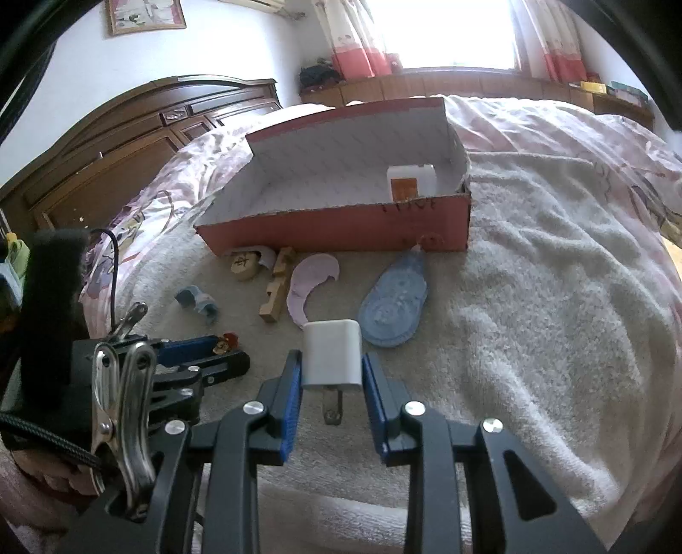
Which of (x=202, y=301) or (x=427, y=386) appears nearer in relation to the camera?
(x=427, y=386)

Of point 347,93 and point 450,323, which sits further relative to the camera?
point 347,93

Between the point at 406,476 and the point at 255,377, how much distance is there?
0.394ft

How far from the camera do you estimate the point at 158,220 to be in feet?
1.604

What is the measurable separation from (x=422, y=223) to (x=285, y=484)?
19.6 cm

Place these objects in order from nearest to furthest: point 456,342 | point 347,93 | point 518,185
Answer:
point 456,342
point 518,185
point 347,93

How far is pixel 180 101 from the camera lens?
3.086 feet

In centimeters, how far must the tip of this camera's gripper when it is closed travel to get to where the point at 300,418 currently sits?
4.9

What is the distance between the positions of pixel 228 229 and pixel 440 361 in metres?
0.223

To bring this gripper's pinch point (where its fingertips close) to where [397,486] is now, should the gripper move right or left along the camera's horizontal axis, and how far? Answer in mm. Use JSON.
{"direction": "right", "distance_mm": 34}

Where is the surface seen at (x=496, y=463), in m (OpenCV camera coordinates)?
(0.045, 0.047, 0.049)

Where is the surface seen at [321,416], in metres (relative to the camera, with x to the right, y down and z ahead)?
(-0.005, 0.075, 0.144)

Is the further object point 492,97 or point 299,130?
point 492,97

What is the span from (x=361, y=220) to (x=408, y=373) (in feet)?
0.377

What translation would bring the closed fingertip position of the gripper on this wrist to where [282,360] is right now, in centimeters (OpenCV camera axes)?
(-3.4, 1.2, 4.8)

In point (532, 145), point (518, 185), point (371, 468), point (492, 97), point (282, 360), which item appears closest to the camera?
point (371, 468)

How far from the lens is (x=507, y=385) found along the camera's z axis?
0.115 meters

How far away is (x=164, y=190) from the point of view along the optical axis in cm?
54.1

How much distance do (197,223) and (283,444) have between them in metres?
0.271

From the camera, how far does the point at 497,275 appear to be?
6.41 inches

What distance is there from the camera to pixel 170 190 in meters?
0.546

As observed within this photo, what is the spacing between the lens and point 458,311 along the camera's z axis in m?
0.158

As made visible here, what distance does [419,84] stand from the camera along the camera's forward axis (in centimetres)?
162.2

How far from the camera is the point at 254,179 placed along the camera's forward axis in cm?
35.0

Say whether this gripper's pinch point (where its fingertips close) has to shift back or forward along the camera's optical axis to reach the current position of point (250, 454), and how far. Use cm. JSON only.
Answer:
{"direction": "back", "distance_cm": 6.7}

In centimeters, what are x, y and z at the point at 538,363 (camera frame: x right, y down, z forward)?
(12.7, 4.4, 11.7)

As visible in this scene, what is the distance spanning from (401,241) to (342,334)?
0.385 ft
